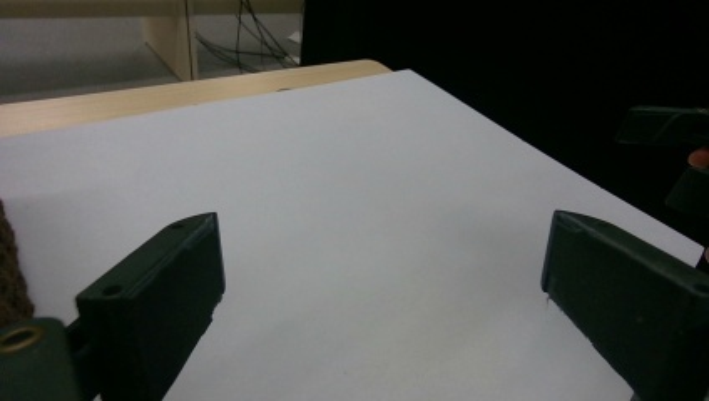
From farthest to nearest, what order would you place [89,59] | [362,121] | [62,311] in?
[89,59], [362,121], [62,311]

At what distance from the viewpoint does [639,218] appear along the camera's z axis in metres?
0.457

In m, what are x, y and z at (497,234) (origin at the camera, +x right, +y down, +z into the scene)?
(0.152, 0.036, 0.386)

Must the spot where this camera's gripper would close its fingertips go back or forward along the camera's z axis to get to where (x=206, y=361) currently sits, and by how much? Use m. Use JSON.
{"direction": "forward", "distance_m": 0.121}

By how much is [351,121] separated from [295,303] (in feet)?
0.960

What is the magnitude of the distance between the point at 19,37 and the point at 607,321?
257.1cm

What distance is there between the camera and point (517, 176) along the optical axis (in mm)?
478

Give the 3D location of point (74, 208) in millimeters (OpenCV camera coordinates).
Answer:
(-234, 6, 301)

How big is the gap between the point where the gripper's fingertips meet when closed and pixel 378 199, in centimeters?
27.6

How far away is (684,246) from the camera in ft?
1.403

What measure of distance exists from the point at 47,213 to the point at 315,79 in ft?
1.420

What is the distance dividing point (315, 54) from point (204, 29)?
107.1 cm

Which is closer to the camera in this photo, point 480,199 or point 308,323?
point 308,323

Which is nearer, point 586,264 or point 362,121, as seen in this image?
point 586,264

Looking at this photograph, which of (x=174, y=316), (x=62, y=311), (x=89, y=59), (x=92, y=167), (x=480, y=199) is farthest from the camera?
(x=89, y=59)

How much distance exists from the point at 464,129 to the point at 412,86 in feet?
0.457

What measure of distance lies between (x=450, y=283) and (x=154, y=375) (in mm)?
291

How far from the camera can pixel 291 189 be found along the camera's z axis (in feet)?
1.224

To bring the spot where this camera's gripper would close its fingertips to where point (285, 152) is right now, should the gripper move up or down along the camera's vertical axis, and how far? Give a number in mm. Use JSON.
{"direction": "up", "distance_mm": 62}

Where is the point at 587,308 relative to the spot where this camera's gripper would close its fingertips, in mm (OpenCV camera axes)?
(42, 16, -34)

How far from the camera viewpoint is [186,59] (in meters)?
1.690

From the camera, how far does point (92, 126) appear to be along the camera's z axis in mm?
382

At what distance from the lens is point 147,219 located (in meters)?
0.308

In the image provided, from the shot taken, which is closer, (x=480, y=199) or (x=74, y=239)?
(x=74, y=239)

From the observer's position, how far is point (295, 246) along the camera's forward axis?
0.321 metres

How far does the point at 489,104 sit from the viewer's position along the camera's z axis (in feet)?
3.576

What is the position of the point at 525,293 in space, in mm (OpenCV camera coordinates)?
(157, 85, 332)
